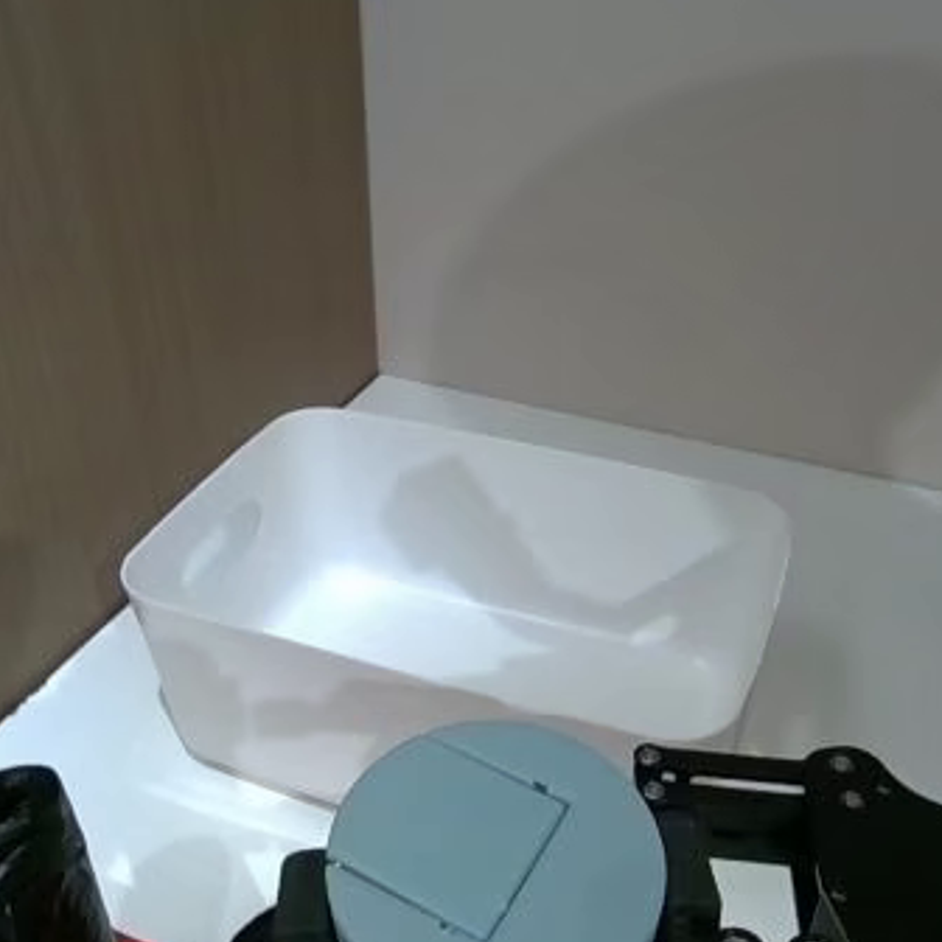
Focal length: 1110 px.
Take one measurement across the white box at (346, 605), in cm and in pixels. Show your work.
Real size ≈ 33.5 cm
Endpoints: (123, 561), (747, 686)
Apparent size = sqrt((747 - 123)^2 + (686 - 561)^2) = 636 px
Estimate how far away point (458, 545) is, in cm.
67.3
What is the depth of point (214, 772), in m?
0.58
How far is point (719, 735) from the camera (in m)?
0.45
